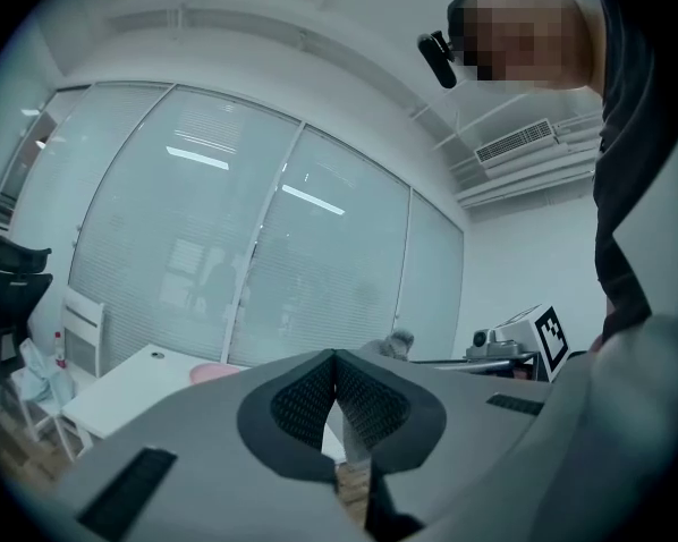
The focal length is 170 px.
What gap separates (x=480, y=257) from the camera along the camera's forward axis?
1766mm

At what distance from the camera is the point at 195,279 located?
688 mm

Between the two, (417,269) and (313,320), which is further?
(417,269)

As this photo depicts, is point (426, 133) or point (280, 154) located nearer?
point (280, 154)

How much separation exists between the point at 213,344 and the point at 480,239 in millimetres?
2773

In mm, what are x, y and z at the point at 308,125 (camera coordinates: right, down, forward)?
(-208, -1064, 1007)

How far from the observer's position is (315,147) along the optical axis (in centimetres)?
103.5

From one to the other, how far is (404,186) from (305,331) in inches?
56.69

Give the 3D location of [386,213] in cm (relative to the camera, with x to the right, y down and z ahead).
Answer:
(36.8, -44.4, 127.1)

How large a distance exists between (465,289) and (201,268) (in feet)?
7.96

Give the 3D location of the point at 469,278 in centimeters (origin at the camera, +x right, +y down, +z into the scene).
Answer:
(156.0, 9.3, 177.7)

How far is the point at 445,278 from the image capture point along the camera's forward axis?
1600mm

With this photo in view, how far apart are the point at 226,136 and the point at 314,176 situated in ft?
2.03

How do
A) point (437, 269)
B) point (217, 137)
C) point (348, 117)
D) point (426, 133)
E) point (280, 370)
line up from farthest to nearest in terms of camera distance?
point (426, 133) > point (437, 269) > point (348, 117) > point (217, 137) > point (280, 370)

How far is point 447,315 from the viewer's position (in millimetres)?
1597

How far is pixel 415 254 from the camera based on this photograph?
4.579 ft

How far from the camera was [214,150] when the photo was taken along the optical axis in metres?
0.72

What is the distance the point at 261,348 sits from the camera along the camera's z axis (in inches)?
32.29

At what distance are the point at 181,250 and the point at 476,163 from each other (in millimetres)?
3035

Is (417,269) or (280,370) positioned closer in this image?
(280,370)

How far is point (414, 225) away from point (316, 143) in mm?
1033

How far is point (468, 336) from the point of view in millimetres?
1594

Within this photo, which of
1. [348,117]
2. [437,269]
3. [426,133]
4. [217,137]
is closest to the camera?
[217,137]
